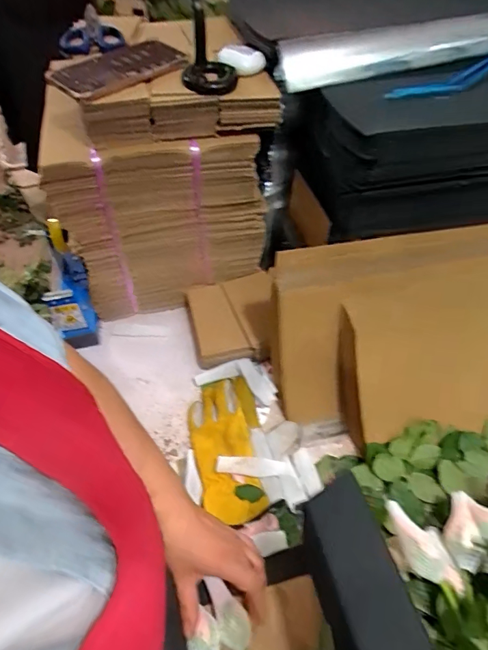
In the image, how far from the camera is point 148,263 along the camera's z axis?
69.5 cm

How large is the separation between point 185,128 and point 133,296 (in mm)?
296

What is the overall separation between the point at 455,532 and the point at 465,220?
1.254 feet

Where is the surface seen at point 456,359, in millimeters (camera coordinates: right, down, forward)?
(285, 46, 569)

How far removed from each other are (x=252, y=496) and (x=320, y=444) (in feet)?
0.40

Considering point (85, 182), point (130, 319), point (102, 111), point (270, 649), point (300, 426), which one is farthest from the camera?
point (130, 319)

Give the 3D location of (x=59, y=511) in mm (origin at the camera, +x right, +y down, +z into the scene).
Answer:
(-89, 90, 206)

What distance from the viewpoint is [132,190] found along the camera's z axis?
1.919ft

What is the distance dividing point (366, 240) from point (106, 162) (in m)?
0.34

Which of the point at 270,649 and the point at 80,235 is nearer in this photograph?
the point at 270,649

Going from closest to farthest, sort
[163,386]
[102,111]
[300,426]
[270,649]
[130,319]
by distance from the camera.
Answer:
[270,649]
[102,111]
[300,426]
[163,386]
[130,319]

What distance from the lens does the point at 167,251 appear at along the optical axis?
2.257ft

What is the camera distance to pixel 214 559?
1.390ft

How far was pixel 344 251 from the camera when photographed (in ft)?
1.74

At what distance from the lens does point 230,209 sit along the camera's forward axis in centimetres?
64.4

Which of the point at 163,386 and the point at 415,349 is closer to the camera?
the point at 415,349

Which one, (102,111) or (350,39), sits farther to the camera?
(350,39)

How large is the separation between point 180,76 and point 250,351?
38.3 cm

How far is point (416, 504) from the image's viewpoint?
1.745 ft

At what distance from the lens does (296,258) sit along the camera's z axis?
523 mm

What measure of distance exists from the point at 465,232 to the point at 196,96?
392 mm

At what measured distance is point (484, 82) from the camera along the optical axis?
1.816 ft

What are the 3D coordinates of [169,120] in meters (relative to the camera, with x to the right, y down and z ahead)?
(-0.092, -0.251, 0.522)
